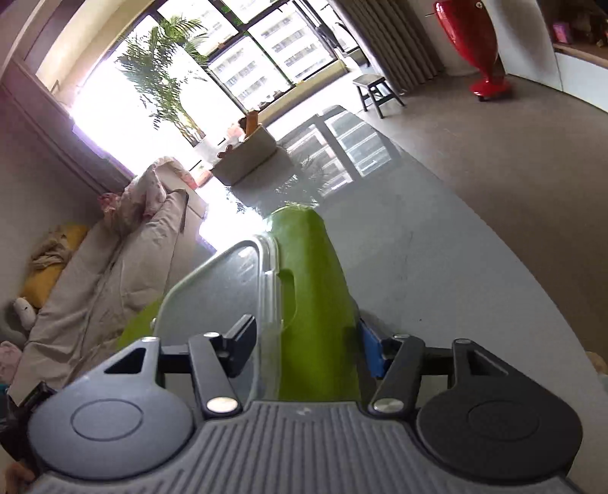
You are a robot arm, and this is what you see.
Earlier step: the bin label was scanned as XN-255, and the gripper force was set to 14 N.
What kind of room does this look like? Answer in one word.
Livingroom
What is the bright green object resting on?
The bright green object is resting on a shiny grey tabletop.
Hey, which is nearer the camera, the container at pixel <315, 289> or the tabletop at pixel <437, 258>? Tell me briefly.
The container is in front.
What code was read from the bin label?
The bin label was scanned as XN-255.
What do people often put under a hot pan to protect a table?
A trivet or heatproof mat
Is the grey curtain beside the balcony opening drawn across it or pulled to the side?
Pulled to the side
